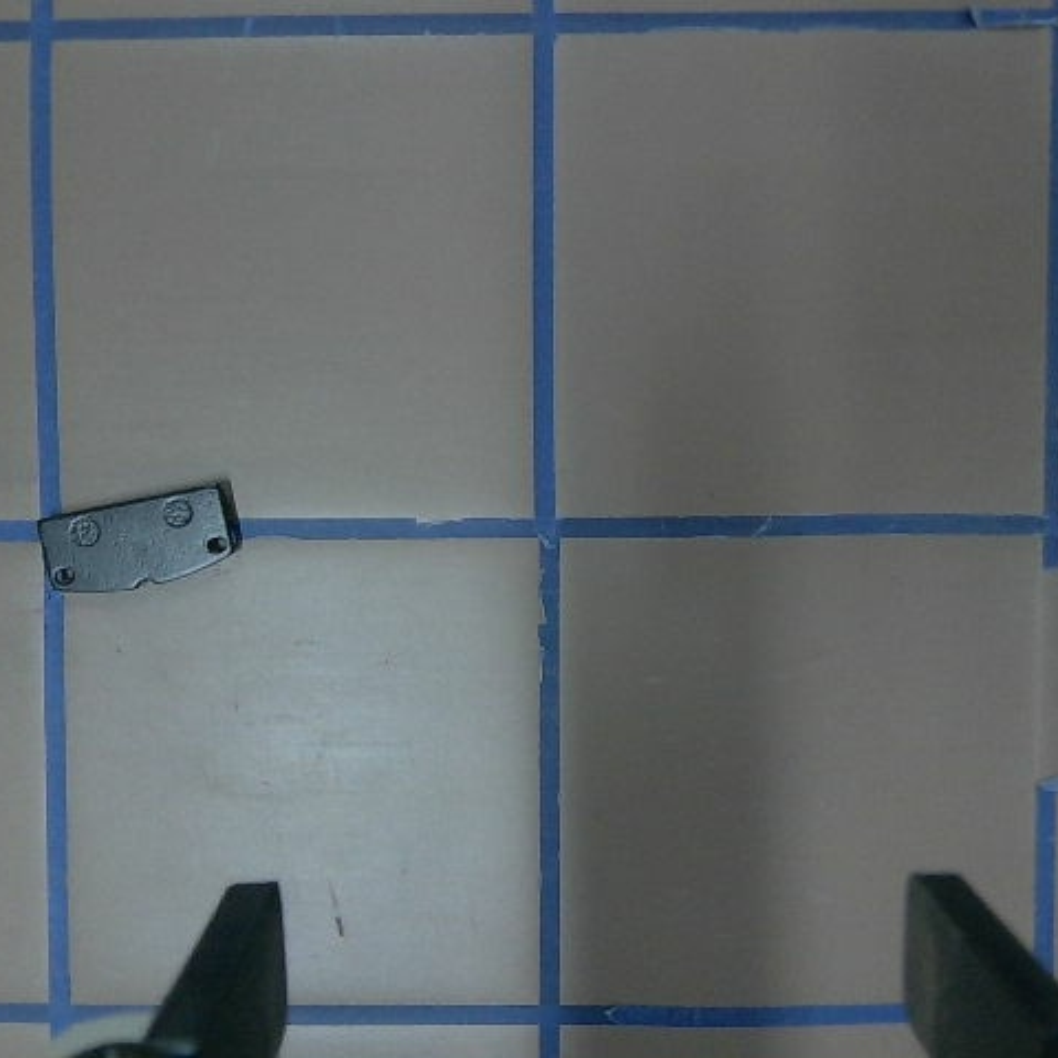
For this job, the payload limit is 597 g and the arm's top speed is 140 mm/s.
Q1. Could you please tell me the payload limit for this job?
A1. 597 g

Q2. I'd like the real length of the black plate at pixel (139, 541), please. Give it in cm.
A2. I make the black plate at pixel (139, 541) about 9.4 cm.

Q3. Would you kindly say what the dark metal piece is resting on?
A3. It is resting on the surface, over a crossing of blue tape lines.

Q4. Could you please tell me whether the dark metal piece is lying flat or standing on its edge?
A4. Lying flat

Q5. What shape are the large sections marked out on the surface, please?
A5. The large sections are roughly square.

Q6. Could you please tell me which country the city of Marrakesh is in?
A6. Morocco

